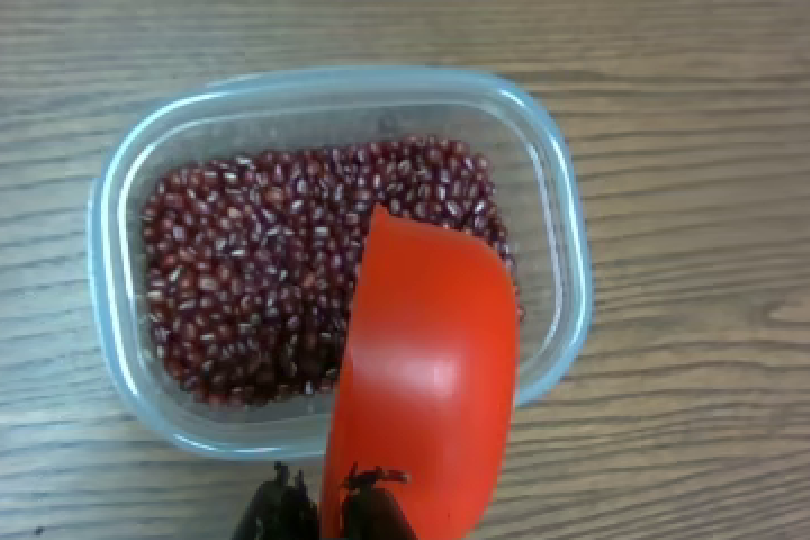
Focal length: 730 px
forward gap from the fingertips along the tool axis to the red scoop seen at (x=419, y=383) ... 23 mm
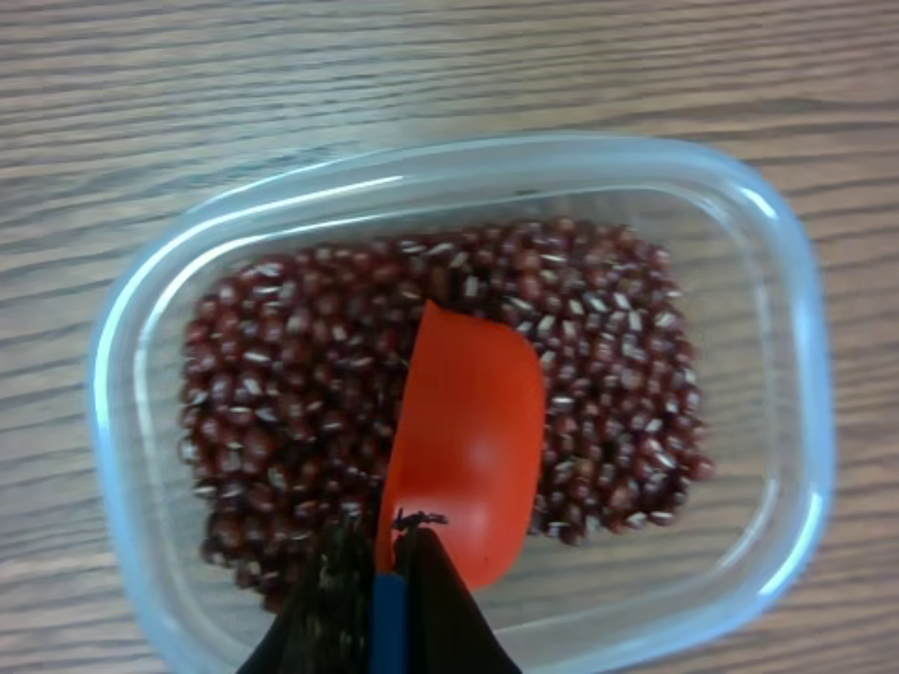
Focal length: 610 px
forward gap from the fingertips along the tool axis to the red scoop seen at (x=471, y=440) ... 31 mm
